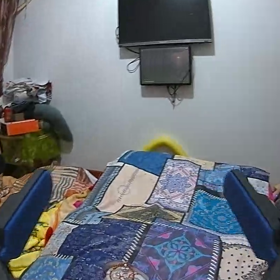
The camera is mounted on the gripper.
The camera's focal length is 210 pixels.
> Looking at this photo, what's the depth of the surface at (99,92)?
1.80 meters.
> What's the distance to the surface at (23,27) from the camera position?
1.90 meters.
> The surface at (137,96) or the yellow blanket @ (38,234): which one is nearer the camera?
The yellow blanket @ (38,234).
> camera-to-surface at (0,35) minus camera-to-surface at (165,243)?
1.24 meters.
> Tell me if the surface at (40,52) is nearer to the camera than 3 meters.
Yes.
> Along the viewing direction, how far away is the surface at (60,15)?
1.74 meters.
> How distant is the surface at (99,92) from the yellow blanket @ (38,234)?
1.39 meters.
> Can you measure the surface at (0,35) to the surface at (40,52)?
0.54 meters.
